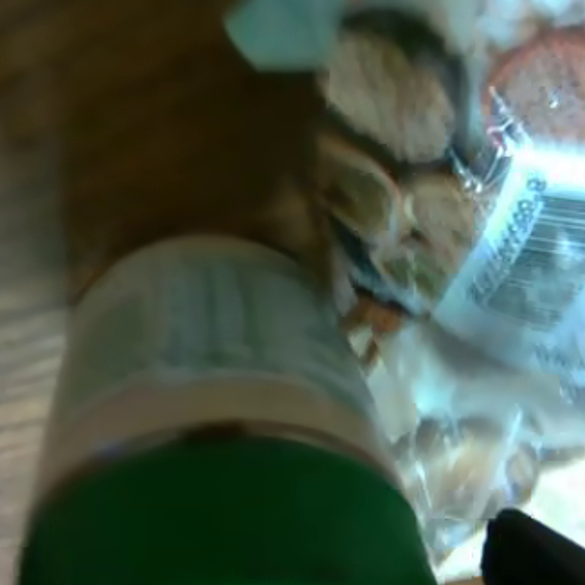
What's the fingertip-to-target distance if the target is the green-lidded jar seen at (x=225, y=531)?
0.031 m

